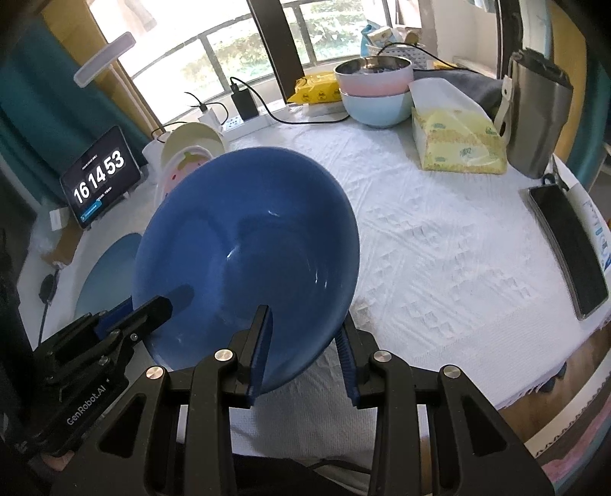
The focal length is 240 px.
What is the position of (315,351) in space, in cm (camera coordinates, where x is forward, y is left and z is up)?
(9.0, -0.5, -4.2)

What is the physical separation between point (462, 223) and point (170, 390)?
0.26 metres

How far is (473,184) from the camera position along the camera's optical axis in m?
0.22

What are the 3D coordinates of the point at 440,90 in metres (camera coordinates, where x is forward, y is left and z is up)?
(0.209, -0.176, 0.201)

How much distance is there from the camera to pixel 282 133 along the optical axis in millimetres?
395

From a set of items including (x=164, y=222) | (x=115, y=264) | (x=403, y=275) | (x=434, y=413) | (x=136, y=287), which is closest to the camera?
(x=434, y=413)

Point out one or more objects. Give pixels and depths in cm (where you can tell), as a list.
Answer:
- yellow tissue pack (458,149): 21.4 cm
- steel flask (535,114)
- black phone (564,248)
- deep blue bowl (248,248): 18.6 cm

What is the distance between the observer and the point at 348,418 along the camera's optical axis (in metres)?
0.14

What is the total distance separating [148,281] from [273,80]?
195.4 centimetres

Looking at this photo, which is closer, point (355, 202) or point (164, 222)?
point (164, 222)

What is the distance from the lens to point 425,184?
0.24m

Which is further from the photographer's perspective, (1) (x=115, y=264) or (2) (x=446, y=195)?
(1) (x=115, y=264)

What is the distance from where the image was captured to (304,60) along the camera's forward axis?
1500mm

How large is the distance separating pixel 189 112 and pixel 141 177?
169.8 centimetres

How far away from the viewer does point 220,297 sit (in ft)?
0.58

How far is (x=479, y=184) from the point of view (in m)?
0.21

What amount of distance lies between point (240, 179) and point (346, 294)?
0.12 m

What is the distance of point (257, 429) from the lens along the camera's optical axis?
0.15 metres
